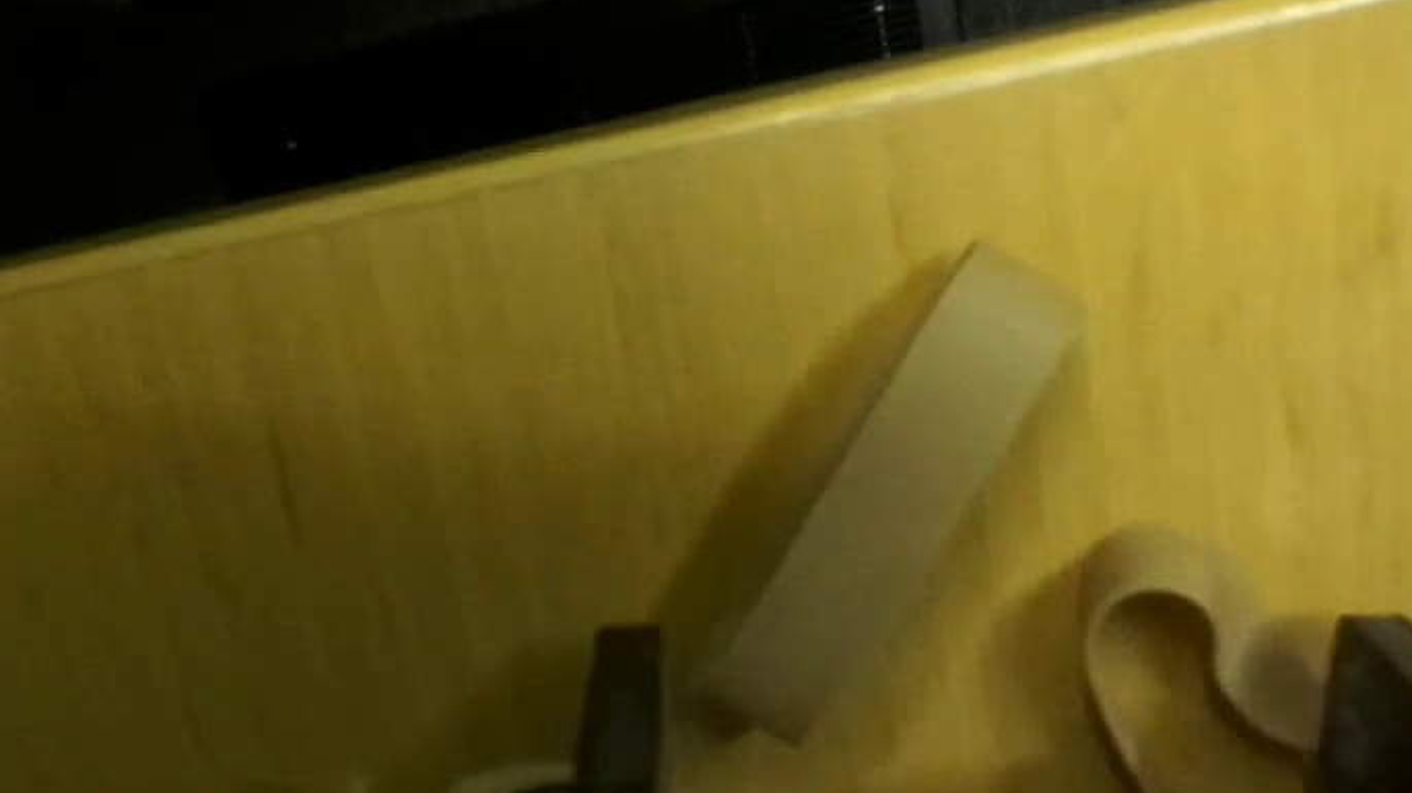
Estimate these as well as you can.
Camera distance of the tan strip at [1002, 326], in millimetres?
Estimated at 151 millimetres.

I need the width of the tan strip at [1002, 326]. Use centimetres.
Somewhere near 1.4 centimetres.

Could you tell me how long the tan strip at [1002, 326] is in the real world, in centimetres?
5.5 centimetres.

